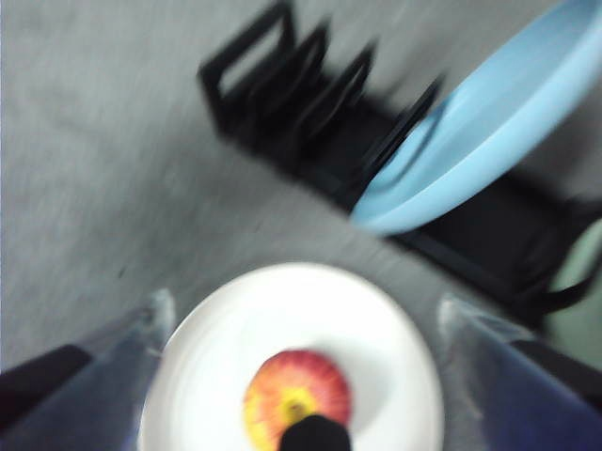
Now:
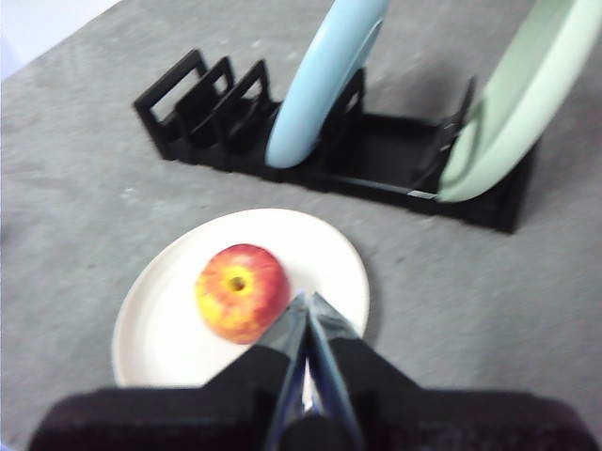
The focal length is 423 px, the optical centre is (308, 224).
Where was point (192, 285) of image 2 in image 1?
[234, 343]
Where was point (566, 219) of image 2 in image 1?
out of view
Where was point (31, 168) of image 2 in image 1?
[60, 100]
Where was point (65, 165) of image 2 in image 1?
[101, 108]
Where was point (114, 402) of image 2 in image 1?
on the gripper
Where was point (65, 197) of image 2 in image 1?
[98, 159]
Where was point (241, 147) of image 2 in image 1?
[316, 155]
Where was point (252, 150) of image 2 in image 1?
[327, 155]
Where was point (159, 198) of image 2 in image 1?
[208, 196]
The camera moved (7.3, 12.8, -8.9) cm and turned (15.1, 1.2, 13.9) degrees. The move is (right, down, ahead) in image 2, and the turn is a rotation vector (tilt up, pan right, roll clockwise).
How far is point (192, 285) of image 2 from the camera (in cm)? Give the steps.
Match in image 1: (234, 343)
Lens distortion: small
Corrected for the turn = (234, 343) rotated by (-15.1, -1.2, -13.9) degrees = (264, 494)
Disparity in y = 494 − 285 = 209 px
Pixels from centre = 494 − 224 = 270 px
Depth = (focal length × move down − pixels from centre × move ahead) / disparity = (423 × 12.8 − 270 × (-8.9)) / 209 = (5414.4 − (-2403)) / 209 = 7817.4 / 209 = 37.4 cm
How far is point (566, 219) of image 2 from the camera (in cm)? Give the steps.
Match in image 1: out of view, so can't triangulate
Depth by eye ≈ 36.2 cm
